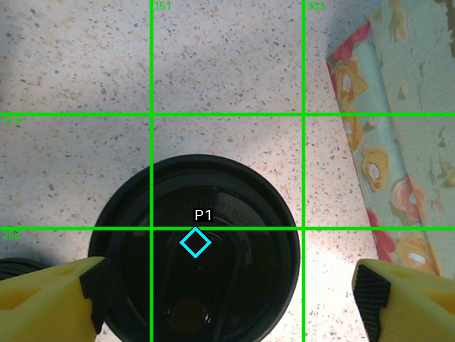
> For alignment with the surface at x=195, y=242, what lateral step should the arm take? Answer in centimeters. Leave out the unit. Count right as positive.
-1.4
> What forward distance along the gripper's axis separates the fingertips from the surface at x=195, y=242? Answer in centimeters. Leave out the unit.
1.6
